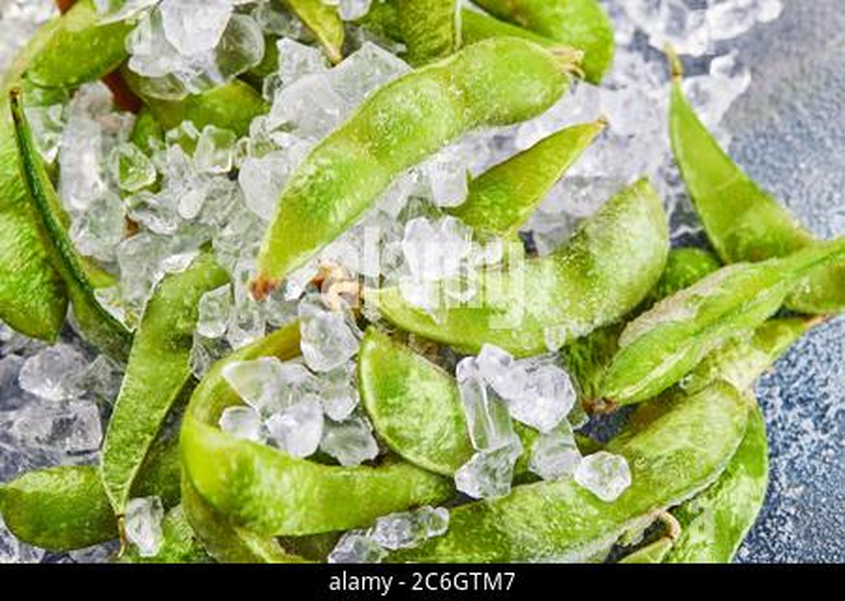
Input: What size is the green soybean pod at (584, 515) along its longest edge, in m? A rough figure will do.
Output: 0.06 m.
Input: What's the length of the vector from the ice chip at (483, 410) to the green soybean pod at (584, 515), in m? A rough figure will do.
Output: 0.02 m.
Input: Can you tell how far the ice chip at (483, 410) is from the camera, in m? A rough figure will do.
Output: 0.33 m.
